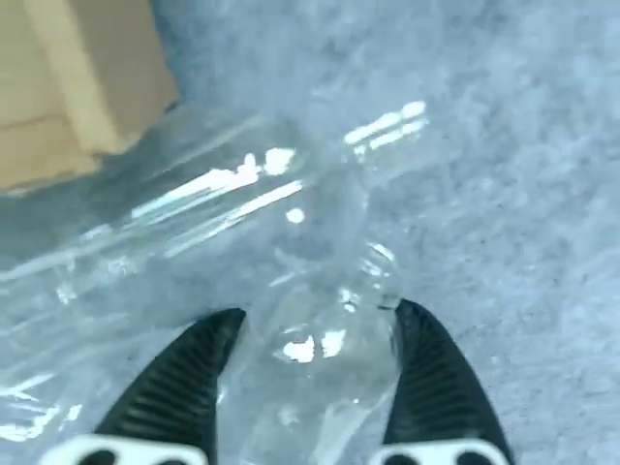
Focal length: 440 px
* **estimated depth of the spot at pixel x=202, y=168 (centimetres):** 11
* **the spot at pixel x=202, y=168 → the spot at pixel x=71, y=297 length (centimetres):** 6
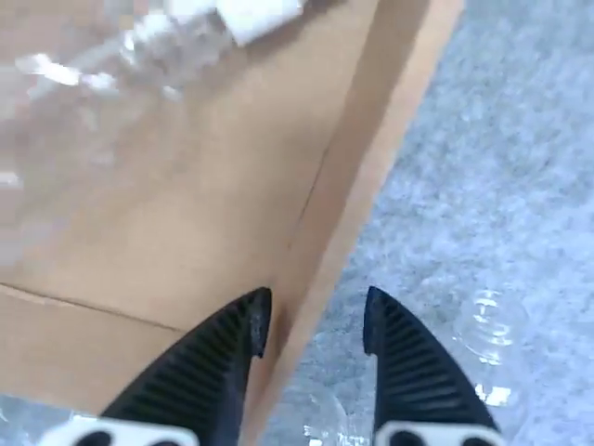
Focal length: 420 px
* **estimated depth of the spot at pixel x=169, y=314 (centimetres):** 15
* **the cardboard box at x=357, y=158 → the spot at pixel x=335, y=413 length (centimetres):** 13
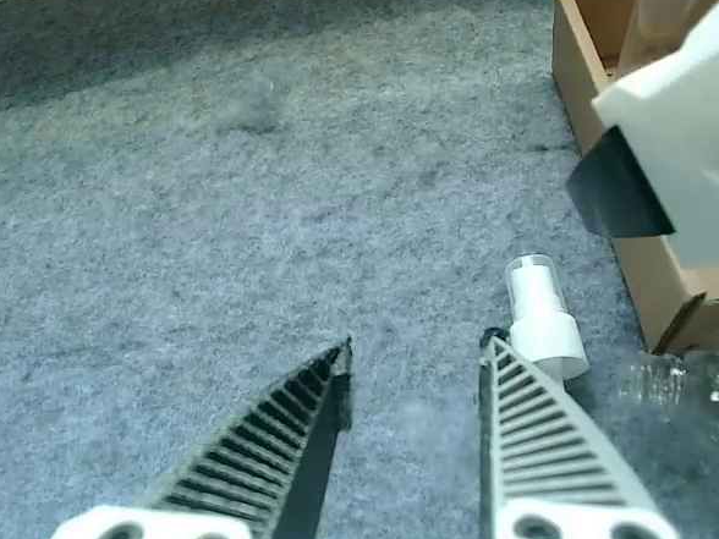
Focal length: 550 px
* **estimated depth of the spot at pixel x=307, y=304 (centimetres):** 22
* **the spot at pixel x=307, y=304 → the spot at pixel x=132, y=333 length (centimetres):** 8
